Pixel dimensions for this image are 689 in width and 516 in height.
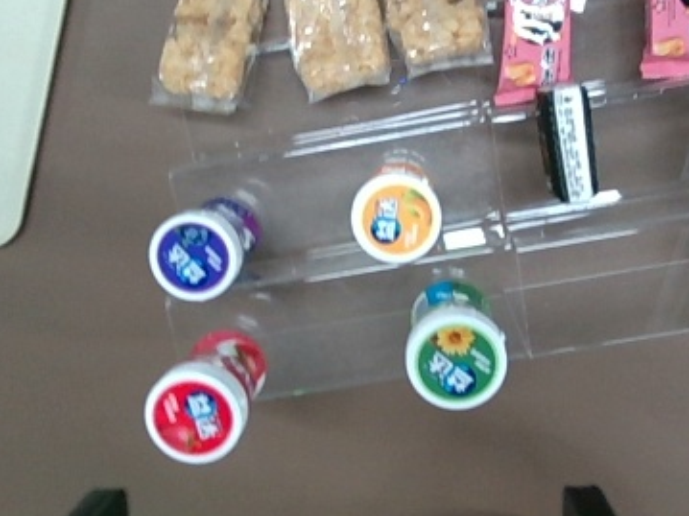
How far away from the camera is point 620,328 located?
2.023ft

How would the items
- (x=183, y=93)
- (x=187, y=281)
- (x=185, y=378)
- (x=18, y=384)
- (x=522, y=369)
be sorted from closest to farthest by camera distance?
(x=185, y=378) < (x=187, y=281) < (x=183, y=93) < (x=522, y=369) < (x=18, y=384)

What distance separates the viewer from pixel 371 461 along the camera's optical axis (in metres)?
0.668

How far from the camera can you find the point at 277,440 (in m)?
0.672

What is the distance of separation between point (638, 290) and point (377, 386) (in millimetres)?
239

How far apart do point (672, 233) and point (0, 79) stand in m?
0.569

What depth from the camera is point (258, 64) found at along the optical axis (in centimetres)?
59.9

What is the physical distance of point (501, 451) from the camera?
0.655 metres

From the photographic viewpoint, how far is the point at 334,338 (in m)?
0.641

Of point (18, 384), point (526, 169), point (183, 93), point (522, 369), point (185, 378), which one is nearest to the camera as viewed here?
point (185, 378)

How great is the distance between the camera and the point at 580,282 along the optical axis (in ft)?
2.007

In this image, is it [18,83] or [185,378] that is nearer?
[185,378]

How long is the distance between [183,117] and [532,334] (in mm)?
345

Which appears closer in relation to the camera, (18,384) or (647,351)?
(647,351)

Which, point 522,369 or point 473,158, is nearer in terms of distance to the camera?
point 473,158

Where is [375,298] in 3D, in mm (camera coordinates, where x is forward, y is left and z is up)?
(631, -27, -34)

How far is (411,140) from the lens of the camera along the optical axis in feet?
1.963

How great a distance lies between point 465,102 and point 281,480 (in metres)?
0.373

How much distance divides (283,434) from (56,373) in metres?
0.208

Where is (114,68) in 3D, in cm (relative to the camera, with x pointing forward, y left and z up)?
(61.4, 18.7, 15.6)

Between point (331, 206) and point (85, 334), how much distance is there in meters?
0.247

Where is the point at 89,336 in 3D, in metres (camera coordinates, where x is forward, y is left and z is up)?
(0.667, 0.222, -0.069)

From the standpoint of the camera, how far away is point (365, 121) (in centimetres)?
59.9
